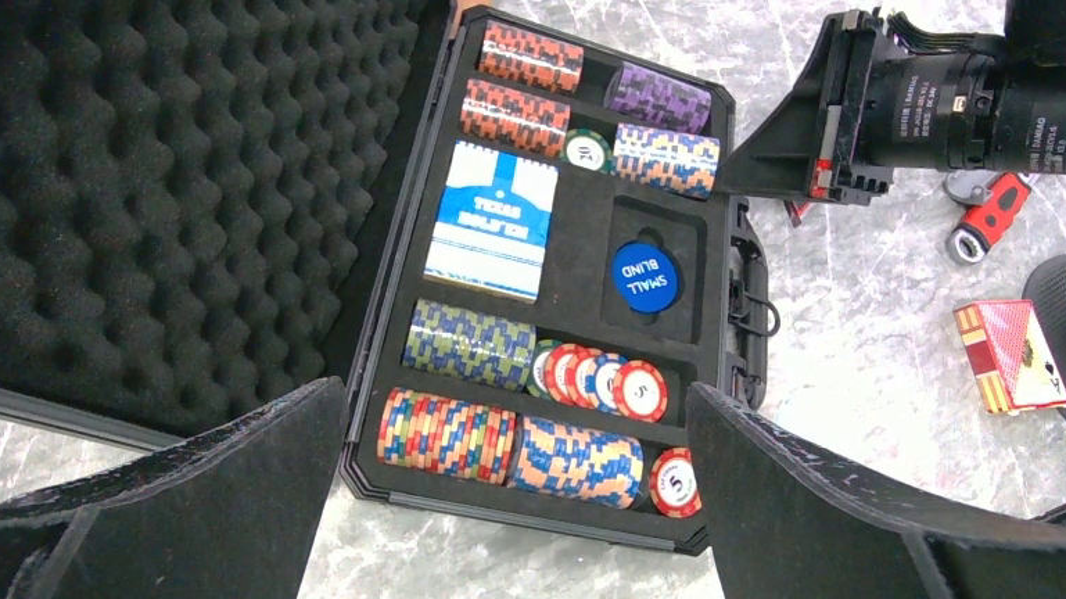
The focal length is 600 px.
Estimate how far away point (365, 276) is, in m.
0.326
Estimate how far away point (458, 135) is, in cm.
36.8
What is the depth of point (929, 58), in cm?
29.8
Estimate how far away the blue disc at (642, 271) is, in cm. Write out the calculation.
Actual size: about 5.0 cm
Endpoints: (625, 244), (666, 309)
Size in the image = sqrt((666 - 625)^2 + (309 - 244)^2) = 77 px
Distance = focal length * actual size / size in the image = 600 * 5.0 / 77 = 39.0 cm
